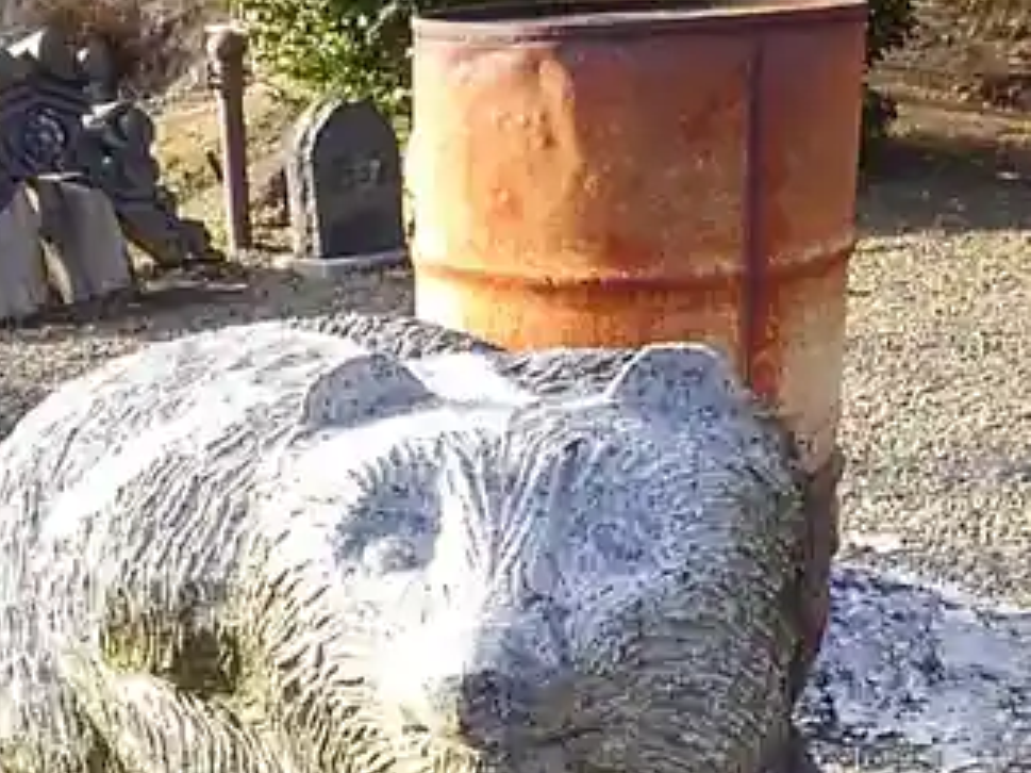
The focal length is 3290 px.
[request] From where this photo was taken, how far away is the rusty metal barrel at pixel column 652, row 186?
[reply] Roughly 13.4 feet
